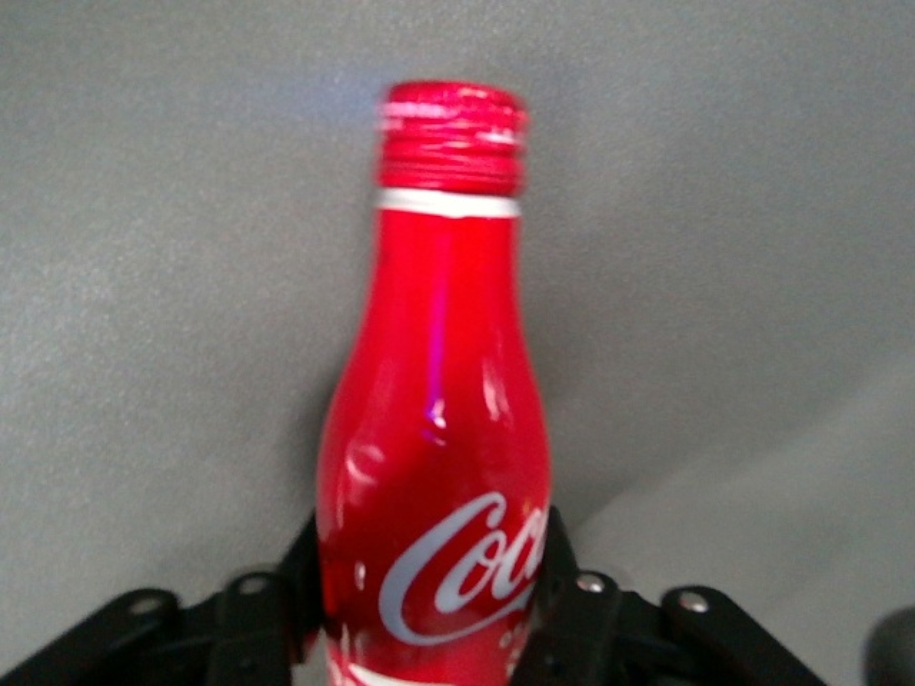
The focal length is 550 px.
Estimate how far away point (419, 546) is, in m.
0.108
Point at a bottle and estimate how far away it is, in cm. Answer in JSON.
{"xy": [433, 460], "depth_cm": 10.8}
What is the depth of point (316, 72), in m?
0.122
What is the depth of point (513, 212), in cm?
11.9
